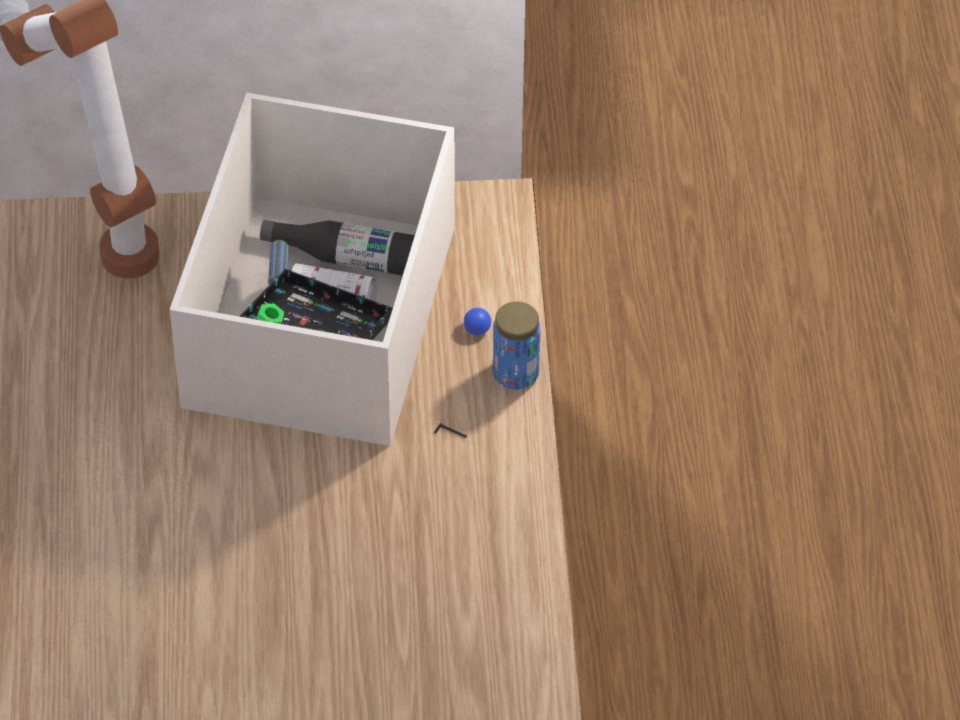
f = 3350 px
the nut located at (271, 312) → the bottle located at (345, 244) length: 0.23m
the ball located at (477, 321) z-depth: 4.71m
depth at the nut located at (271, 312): 4.58m
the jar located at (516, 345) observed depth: 4.59m
